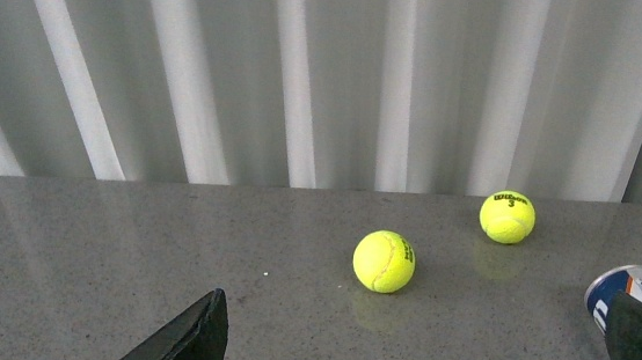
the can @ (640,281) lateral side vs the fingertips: right
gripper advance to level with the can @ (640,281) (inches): 9.7
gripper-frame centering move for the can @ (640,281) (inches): right: 9.2, then down: 7.5
